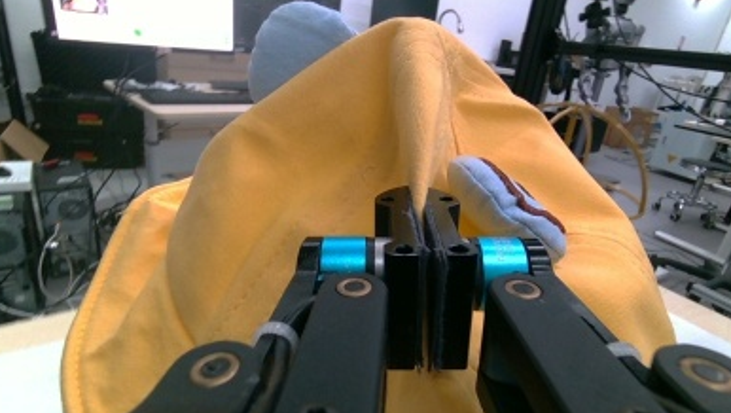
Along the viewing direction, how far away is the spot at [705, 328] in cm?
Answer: 52.5 cm.
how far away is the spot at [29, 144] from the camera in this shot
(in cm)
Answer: 207.3 cm.
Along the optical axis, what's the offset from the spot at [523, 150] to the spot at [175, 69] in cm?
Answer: 205.1 cm.
